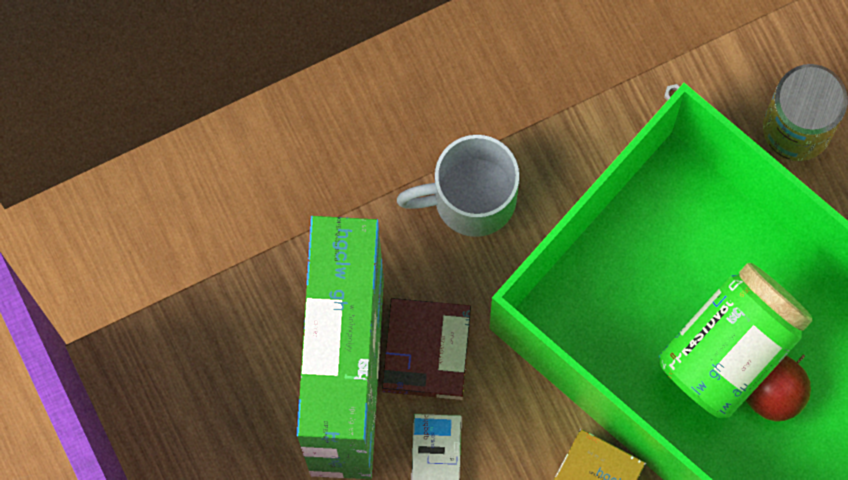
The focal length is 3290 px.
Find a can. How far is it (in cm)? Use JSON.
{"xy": [804, 112], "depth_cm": 297.7}
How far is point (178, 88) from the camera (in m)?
3.61
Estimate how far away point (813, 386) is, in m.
3.05
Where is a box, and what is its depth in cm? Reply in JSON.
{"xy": [426, 348], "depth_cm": 303.5}
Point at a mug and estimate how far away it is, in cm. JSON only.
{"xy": [470, 186], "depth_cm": 308.7}
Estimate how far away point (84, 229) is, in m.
3.75
